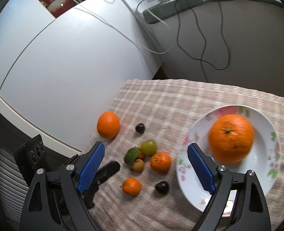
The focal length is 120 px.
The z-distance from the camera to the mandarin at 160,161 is 0.185 m.
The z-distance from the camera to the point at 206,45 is 0.365 m.
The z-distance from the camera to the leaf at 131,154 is 0.230 m.
